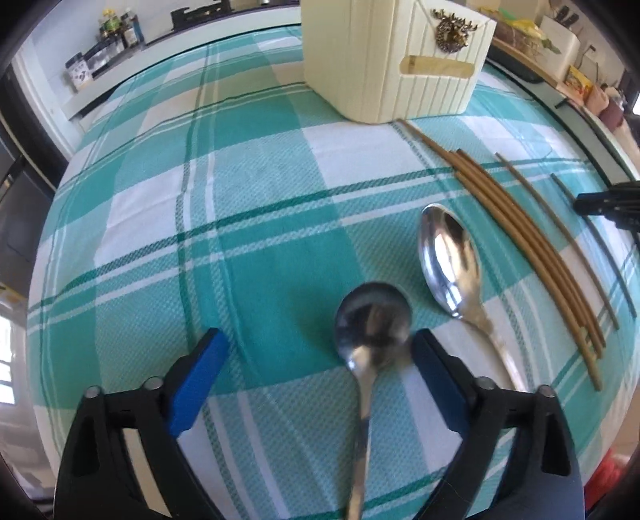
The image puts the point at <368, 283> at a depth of 10.6 centimetres.
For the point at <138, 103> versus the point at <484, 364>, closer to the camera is the point at <484, 364>.
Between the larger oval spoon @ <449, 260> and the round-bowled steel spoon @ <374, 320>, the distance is 5.0 centimetres.
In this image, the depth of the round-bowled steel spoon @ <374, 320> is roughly 10.0 centimetres.
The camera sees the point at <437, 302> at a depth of 12.2 centimetres.
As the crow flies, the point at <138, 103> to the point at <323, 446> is 46.5 centimetres.
